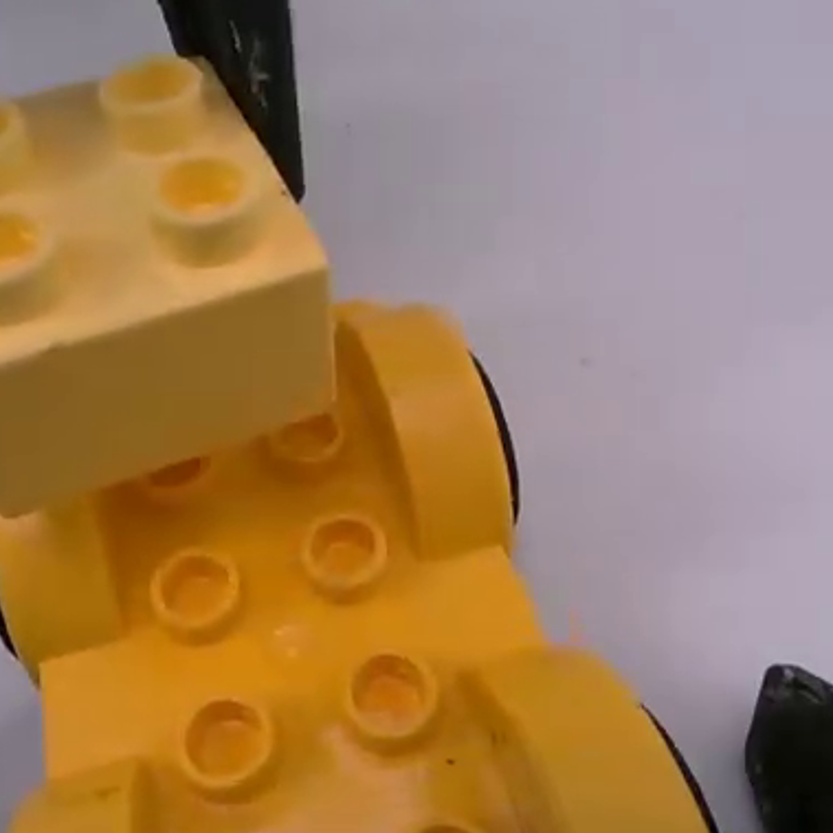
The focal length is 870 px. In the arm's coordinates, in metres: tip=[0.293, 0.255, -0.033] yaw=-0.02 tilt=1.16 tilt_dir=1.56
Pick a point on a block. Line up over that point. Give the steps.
Block: pixel (115, 262)
Spot straight below the gripper: (332, 721)
Offset right in the image: about -0.016 m
Offset up in the image: about 0.019 m
Image right, in the arm's axes = (cos(yaw), sin(yaw)) = (cos(-0.02), sin(-0.02)) = (1.000, -0.020)
Image up, in the arm's axes = (-sin(yaw), cos(yaw)) = (0.020, 1.000)
Move = offset right * image right + offset up * image up = -0.016 * (1.000, -0.020) + 0.019 * (0.020, 1.000) = (-0.016, 0.019) m
Goal = tip + move = (0.293, 0.255) + (-0.016, 0.019) = (0.277, 0.274) m
Distance to move = sqrt((-0.016)^2 + 0.019^2) = 0.025 m
Already lined up (within 0.02 m)? 0.025 >= 0.02, so no
